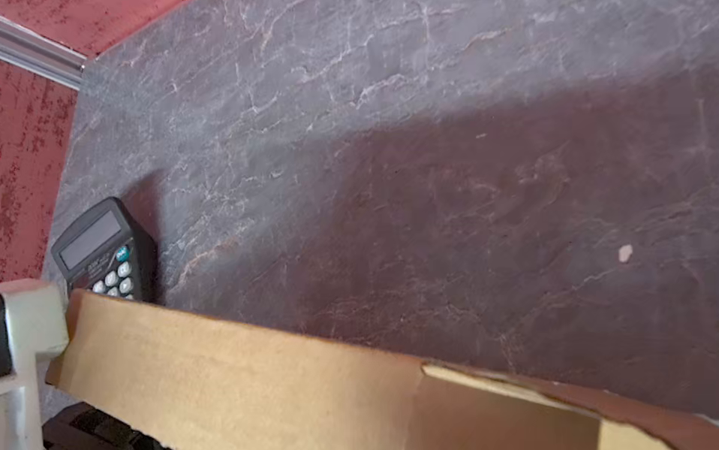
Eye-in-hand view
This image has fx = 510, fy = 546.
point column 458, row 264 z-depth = 11 inches.
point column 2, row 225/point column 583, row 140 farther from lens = Point column 2, row 225.
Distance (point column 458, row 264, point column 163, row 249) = 12 inches.
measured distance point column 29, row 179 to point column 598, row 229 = 28 inches.
